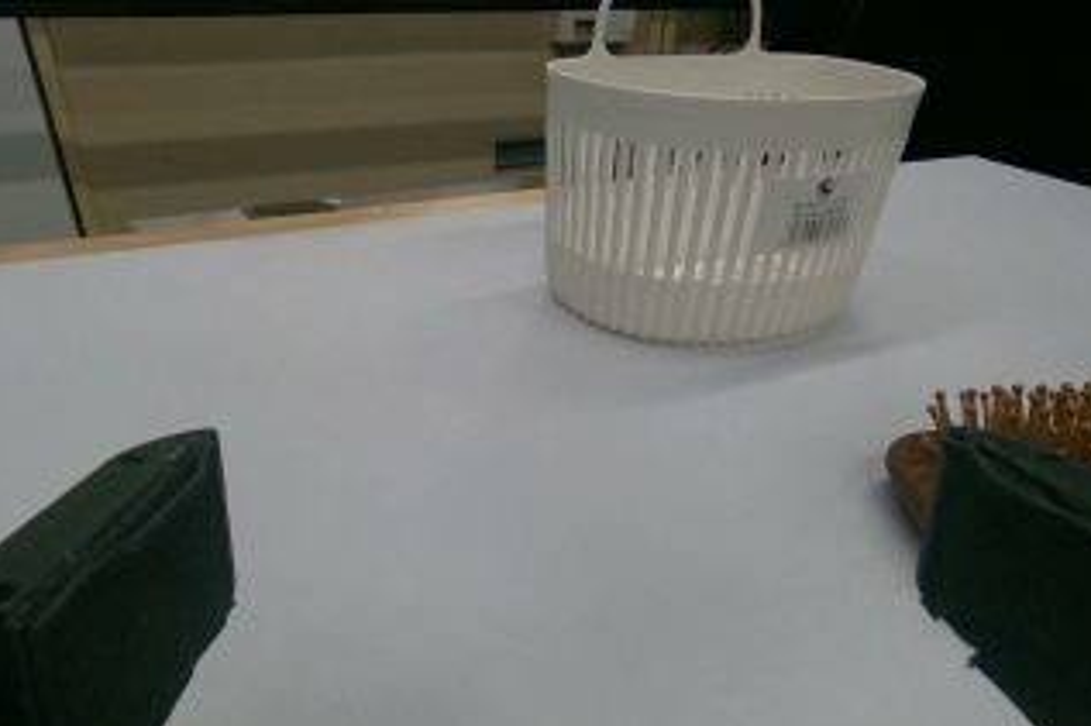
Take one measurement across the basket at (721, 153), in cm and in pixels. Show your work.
Real size ≈ 13.7 cm
Edge pixels: (550, 151), (871, 228)
Size in the image = √((871 - 550)² + (228 - 151)²) = 330 px
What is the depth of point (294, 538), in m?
0.209
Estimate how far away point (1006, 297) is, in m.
0.374
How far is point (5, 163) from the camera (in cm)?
118.2
